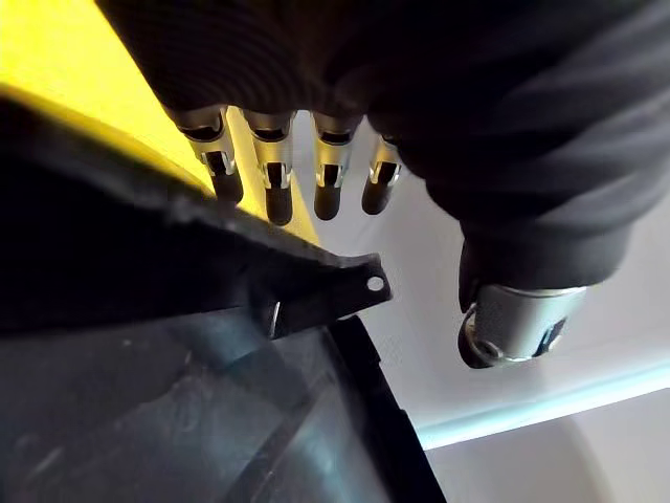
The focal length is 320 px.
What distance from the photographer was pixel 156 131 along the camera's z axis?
0.142 meters

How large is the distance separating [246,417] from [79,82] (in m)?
0.169

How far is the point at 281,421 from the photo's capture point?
0.119 meters

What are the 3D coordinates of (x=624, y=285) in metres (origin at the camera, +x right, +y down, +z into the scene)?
(0.529, 0.043, 0.588)

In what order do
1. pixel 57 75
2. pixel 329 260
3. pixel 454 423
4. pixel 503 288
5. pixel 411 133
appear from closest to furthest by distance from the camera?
pixel 411 133 < pixel 503 288 < pixel 329 260 < pixel 57 75 < pixel 454 423

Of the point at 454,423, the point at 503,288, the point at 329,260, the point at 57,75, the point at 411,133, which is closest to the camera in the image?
the point at 411,133

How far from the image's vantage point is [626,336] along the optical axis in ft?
1.903

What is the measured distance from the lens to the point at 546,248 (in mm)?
68

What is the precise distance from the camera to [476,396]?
0.608 metres

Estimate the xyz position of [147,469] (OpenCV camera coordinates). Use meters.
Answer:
(-0.040, 0.043, 0.066)

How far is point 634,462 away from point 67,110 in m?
0.871

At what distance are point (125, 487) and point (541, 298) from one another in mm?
99

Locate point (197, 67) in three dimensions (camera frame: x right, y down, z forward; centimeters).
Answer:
(-3.0, -4.1, 6.6)

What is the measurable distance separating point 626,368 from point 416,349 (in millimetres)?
378

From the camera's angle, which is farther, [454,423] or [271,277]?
[454,423]

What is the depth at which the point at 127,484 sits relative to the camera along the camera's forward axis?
0.061 m

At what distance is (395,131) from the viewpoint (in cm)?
6.2

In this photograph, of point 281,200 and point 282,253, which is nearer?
point 282,253

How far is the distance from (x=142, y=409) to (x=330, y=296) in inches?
2.43

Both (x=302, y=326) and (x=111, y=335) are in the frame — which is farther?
(x=302, y=326)

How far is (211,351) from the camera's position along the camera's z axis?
0.320 ft

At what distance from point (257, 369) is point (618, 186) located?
0.376 ft

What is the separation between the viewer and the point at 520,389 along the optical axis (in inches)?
23.50
